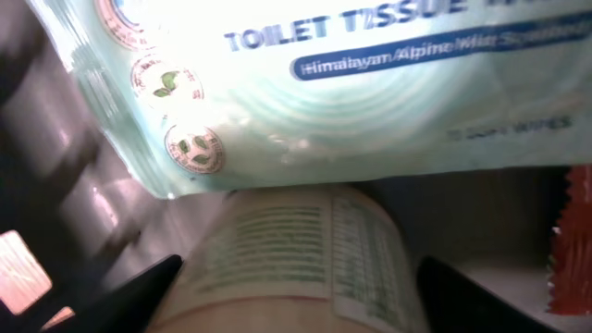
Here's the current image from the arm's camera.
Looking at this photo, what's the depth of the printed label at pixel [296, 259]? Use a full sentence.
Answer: The distance from the camera to the printed label at pixel [296, 259] is 2.5 inches.
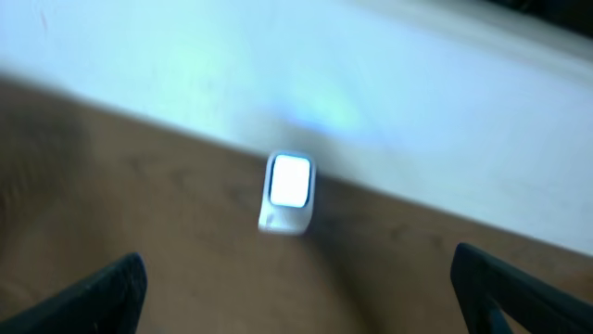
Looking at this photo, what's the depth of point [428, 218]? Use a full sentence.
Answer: The distance from the camera to point [428, 218] is 25.8 inches.
